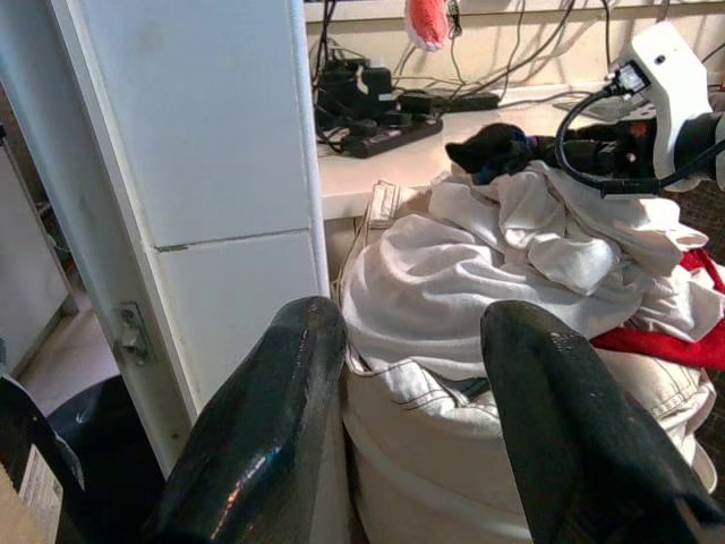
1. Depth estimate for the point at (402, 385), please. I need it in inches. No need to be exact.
The point at (402, 385) sits about 13 inches away.
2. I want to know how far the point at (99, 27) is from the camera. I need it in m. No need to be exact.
0.25 metres or so.
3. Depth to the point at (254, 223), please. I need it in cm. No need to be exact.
Depth: 33 centimetres.
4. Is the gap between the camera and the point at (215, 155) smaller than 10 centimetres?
no
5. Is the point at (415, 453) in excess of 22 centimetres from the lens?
yes
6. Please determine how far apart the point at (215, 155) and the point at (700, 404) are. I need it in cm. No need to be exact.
Roughly 38 centimetres in a straight line.
